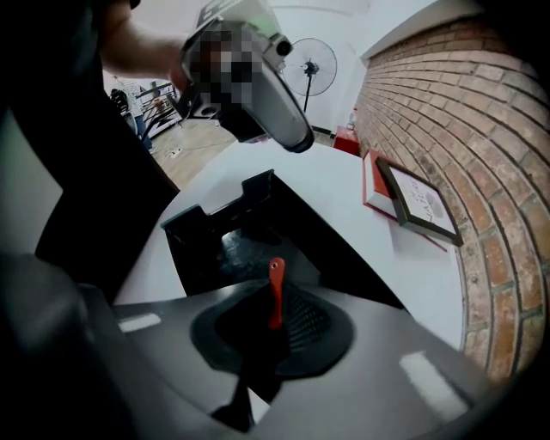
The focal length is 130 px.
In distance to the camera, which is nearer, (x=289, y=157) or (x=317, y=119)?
(x=289, y=157)

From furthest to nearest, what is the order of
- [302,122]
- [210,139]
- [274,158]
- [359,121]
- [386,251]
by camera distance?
[210,139]
[359,121]
[274,158]
[386,251]
[302,122]

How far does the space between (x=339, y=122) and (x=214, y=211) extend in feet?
8.137

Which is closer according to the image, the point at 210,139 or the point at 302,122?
the point at 302,122

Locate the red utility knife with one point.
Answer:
(275,293)

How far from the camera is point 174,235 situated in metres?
0.112

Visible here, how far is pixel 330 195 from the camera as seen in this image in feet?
0.662

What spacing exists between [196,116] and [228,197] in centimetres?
11.4

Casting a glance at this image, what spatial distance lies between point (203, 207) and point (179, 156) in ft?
5.877

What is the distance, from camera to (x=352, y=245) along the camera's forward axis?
158 millimetres

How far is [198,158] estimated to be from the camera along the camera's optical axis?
130.3 centimetres

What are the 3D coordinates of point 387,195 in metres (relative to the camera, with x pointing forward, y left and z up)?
(0.163, -0.169, 0.034)

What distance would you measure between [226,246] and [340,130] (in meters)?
1.311

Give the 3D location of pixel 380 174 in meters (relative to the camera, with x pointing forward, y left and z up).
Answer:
(0.192, -0.187, 0.079)

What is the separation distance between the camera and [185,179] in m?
1.120

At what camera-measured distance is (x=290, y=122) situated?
0.078 m

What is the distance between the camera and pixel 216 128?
1.769m

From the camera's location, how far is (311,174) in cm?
22.6
